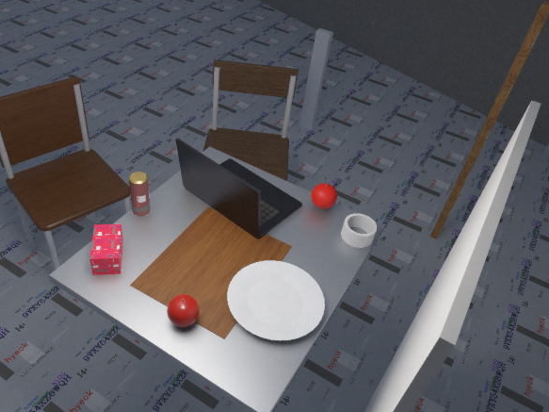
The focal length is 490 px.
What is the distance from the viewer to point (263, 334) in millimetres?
1167

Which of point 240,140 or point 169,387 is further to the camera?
point 240,140

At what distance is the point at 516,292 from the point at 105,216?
2.248m

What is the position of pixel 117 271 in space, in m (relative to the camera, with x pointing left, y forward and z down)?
(0.411, 1.255, 0.170)

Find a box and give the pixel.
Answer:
(106, 249)

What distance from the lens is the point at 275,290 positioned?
128.2 centimetres

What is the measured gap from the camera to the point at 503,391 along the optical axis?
2223mm

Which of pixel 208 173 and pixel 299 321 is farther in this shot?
pixel 208 173

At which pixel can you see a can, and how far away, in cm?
(139,193), 136.5 cm

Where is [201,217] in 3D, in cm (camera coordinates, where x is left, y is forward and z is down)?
(21.8, 145.5, 3.4)

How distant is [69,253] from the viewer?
2479 millimetres

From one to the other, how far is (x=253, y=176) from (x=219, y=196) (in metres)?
0.223

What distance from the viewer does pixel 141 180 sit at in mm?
1346

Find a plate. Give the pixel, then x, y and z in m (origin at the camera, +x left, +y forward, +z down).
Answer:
(276, 300), at (-0.003, 1.260, 0.241)

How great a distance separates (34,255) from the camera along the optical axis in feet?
8.008

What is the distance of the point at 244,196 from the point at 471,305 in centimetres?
172.4

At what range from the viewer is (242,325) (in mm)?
1174

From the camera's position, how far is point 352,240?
1434 mm

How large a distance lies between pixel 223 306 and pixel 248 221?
0.882 ft

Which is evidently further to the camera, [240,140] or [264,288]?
[240,140]
